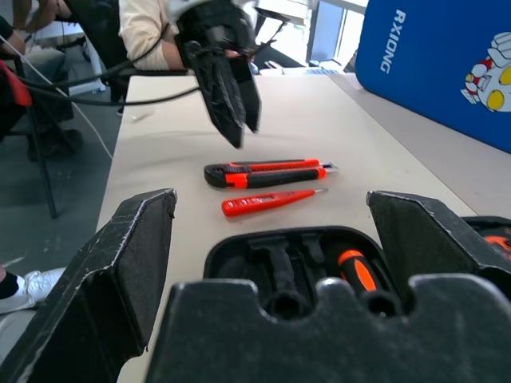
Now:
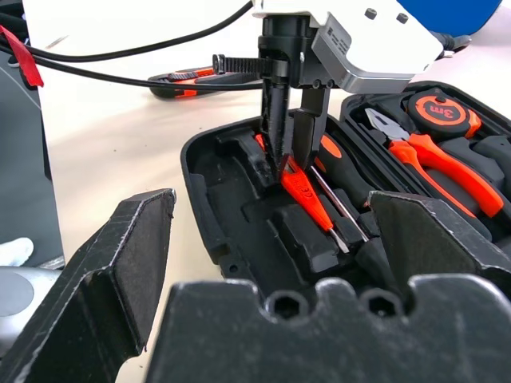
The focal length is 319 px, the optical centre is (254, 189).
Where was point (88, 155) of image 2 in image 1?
hidden
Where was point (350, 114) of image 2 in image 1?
hidden
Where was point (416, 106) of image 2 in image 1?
hidden
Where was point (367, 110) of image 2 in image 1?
hidden
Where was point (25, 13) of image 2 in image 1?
[128, 89]
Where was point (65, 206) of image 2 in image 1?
hidden
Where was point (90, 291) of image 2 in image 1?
on the gripper
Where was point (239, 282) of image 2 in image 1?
on the gripper
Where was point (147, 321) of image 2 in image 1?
on the gripper
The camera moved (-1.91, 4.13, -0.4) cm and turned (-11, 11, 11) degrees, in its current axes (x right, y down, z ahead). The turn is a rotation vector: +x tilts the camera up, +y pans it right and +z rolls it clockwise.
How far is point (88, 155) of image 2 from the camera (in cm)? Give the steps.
Same point in image 1: hidden, so can't triangulate
Estimated depth ≈ 27.3 cm
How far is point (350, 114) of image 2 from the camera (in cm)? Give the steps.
Same point in image 1: hidden, so can't triangulate
Estimated depth ≈ 29.6 cm
